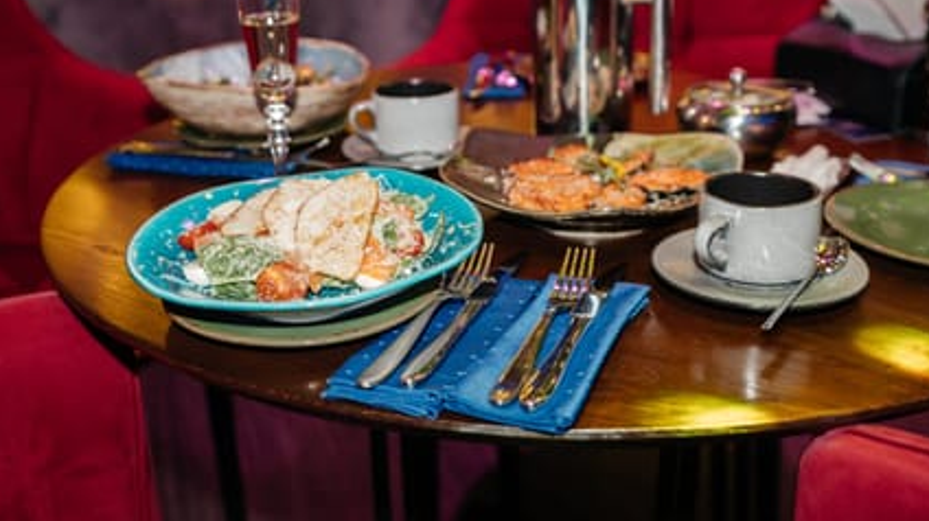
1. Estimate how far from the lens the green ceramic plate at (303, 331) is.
1.23 meters
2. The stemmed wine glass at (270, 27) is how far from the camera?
1.50 meters
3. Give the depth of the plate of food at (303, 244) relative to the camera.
1.27 meters
